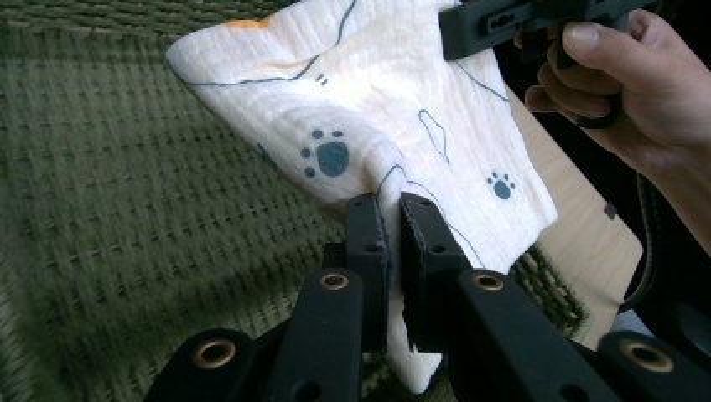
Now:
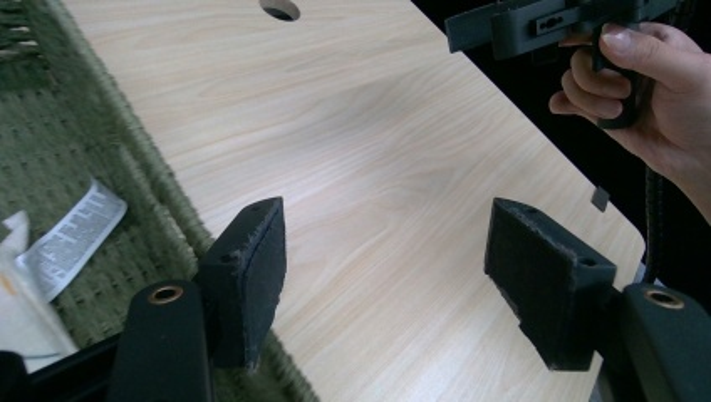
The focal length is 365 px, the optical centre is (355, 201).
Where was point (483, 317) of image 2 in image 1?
hidden
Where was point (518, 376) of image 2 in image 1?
hidden
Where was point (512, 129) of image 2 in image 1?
[547, 150]
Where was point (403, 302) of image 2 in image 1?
hidden
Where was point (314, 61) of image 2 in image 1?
hidden
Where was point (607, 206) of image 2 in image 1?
[615, 217]
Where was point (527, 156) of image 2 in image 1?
[558, 171]
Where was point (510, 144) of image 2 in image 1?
[547, 160]
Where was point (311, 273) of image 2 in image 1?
hidden
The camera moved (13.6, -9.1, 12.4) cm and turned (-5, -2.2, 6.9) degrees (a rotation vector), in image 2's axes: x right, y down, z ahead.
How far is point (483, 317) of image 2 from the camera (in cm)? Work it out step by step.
Same point in image 1: hidden, so can't triangulate
Depth by eye: about 31.8 cm
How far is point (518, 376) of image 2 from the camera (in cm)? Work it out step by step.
Same point in image 1: hidden, so can't triangulate
Depth by eye: about 30.2 cm
